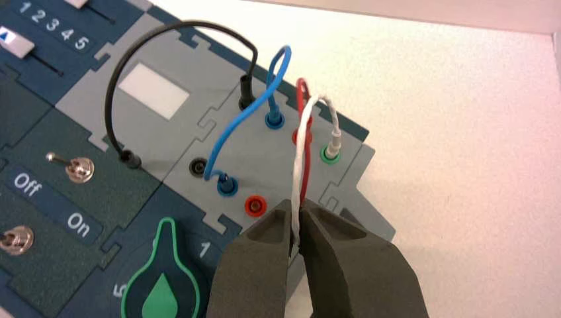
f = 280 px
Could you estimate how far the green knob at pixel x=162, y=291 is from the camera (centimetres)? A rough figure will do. 15 centimetres
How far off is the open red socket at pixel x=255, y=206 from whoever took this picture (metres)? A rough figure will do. 0.18 metres
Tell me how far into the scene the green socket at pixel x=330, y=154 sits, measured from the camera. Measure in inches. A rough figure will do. 7 inches
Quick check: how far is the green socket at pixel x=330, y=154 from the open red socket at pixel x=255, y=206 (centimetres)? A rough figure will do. 6 centimetres
